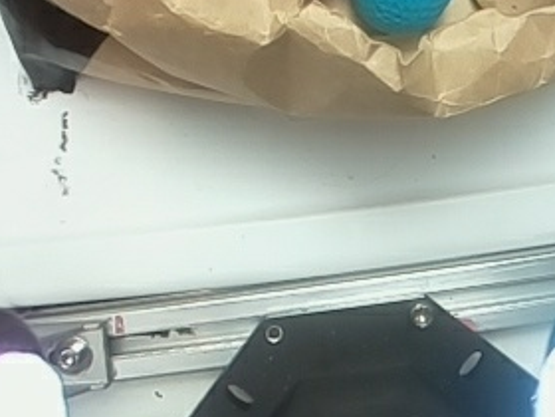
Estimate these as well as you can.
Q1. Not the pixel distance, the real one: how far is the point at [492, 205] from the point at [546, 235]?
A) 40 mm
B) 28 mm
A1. B) 28 mm

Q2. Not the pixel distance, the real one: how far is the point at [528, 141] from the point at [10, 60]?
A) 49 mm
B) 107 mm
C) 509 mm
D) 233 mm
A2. D) 233 mm

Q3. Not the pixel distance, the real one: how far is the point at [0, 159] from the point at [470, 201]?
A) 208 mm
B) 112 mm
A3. A) 208 mm

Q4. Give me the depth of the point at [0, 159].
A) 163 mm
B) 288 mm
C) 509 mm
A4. B) 288 mm

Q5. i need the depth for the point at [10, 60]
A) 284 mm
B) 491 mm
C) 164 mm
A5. A) 284 mm

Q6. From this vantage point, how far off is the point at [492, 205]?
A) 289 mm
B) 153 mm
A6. A) 289 mm

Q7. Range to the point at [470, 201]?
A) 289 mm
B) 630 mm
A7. A) 289 mm

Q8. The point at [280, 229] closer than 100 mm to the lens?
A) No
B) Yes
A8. A) No

